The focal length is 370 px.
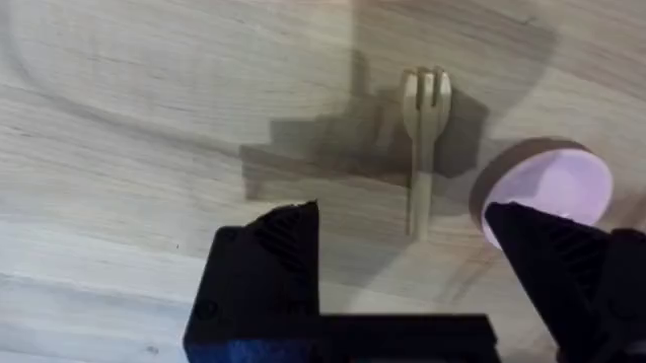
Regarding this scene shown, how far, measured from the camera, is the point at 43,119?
19.4 cm

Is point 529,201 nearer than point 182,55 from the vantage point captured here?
No

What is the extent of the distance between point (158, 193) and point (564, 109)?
24.1 centimetres

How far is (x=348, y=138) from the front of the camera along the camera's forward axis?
21.2cm

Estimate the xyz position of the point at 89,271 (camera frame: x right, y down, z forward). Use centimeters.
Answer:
(-15.9, 6.1, 25.0)

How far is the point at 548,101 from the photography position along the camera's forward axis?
0.208 m

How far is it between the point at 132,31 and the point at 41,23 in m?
0.041

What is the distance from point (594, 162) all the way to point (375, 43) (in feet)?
0.483

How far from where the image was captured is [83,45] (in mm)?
178

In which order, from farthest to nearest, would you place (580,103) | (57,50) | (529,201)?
(529,201) → (580,103) → (57,50)

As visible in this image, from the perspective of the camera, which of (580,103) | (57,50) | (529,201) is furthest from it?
(529,201)

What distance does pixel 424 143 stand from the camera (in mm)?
216

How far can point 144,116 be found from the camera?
0.197 meters

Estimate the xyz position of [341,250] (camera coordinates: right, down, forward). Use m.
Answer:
(0.013, 0.048, 0.255)

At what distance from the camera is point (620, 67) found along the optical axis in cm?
20.1

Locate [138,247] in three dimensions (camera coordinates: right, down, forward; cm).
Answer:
(-12.2, 4.4, 24.2)

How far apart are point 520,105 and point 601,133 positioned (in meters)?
0.057

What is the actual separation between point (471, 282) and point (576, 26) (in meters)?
0.180

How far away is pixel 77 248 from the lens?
0.240 metres

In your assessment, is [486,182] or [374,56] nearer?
[374,56]

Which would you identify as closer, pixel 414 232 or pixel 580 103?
pixel 580 103

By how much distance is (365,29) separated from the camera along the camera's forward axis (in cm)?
18.3

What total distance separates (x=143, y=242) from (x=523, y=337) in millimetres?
317
